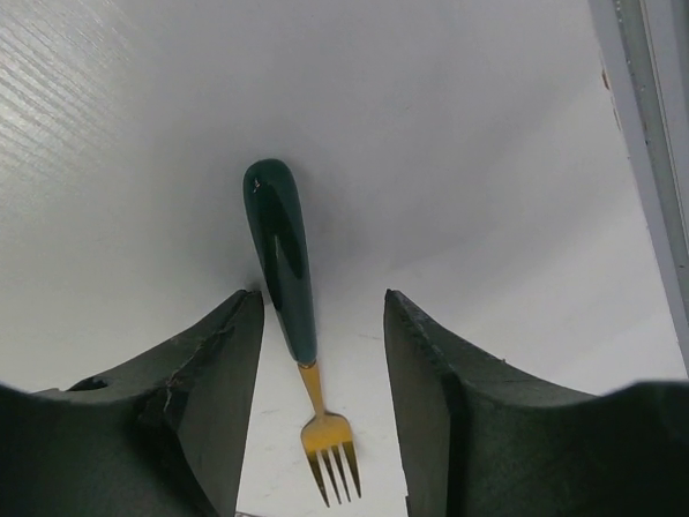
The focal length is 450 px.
Estimate the camera's range to the fork at (269,187).
A. 4.8 in
B. 0.5 in
C. 1.1 in
D. 2.3 in
A
In this wrist-cam shot, is the fork at (269,187) on the left or the right side of the fingers?
A. left
B. right
A
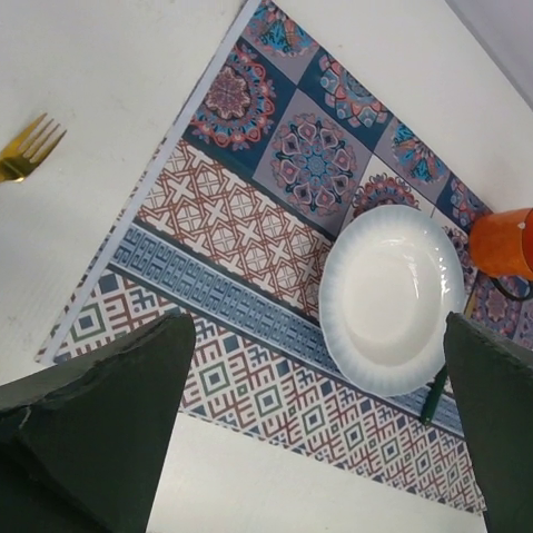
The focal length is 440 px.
Estimate the camera's range to the plate at (393,277).
A. 70.2 in
B. 20.1 in
C. 10.8 in
D. 37.6 in
B
In this wrist-cam shot, is the green-handled gold fork at (29,148) on the left or the right side of the fingers?
A. left
B. right
A
